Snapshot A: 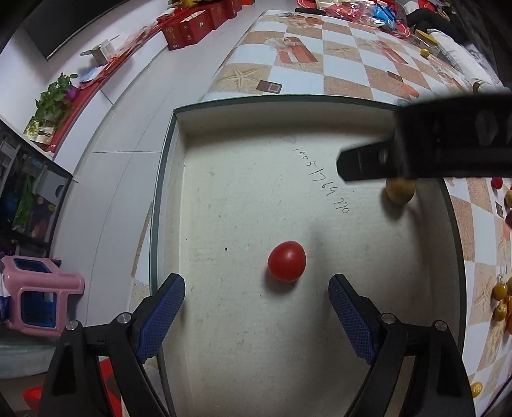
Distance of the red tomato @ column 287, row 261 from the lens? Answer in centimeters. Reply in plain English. In camera coordinates, the red tomato @ column 287, row 261 has a depth of 11.2 cm.
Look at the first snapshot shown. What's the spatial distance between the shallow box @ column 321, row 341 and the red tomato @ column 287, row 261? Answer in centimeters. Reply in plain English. The shallow box @ column 321, row 341 and the red tomato @ column 287, row 261 sit about 6.3 cm from each other.
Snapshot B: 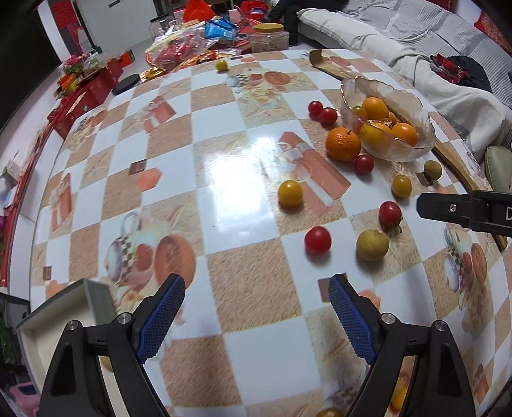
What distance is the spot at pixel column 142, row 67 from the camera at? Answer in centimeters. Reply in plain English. As far as I can tell, the spot at pixel column 142, row 67 is 179.5 cm from the camera.
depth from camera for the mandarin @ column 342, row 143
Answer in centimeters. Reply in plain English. The estimated depth of the mandarin @ column 342, row 143 from the camera is 17.6 cm.
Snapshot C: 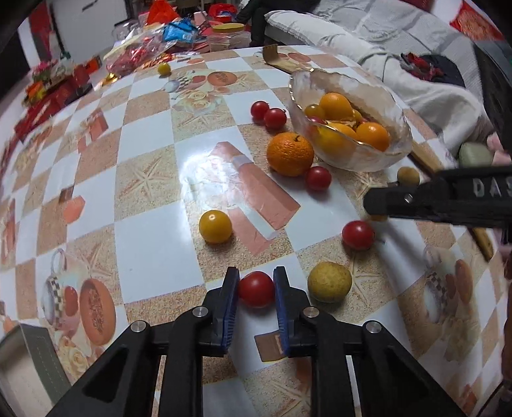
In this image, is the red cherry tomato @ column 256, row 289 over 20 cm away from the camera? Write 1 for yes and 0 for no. 0
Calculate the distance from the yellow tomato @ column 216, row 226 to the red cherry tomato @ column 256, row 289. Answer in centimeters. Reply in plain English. Going straight from the yellow tomato @ column 216, row 226 to the red cherry tomato @ column 256, row 289 covers 4.6 cm.
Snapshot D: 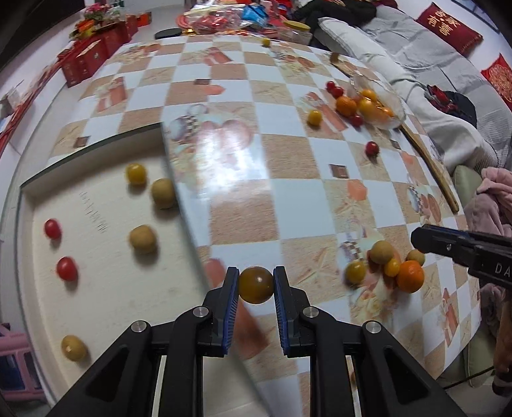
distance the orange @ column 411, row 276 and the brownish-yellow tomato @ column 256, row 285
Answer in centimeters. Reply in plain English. From the orange @ column 411, row 276 to the brownish-yellow tomato @ column 256, row 285 it is 18.4 cm.
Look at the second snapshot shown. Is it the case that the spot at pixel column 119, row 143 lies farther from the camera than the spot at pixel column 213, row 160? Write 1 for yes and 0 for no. 1
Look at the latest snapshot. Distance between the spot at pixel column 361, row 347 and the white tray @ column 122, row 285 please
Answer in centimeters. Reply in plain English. The estimated distance from the white tray @ column 122, row 285 to the spot at pixel column 361, row 347 is 18.1 cm.
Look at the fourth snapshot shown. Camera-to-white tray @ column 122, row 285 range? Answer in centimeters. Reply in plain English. The camera sees the white tray @ column 122, row 285 at a depth of 14.3 cm.
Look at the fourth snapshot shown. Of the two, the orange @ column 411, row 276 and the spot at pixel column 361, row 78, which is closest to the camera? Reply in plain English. Looking at the orange @ column 411, row 276 and the spot at pixel column 361, row 78, the camera sits closer to the orange @ column 411, row 276.
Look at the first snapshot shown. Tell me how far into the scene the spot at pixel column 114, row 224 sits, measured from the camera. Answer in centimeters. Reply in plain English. The camera sees the spot at pixel column 114, row 224 at a depth of 79.4 cm.
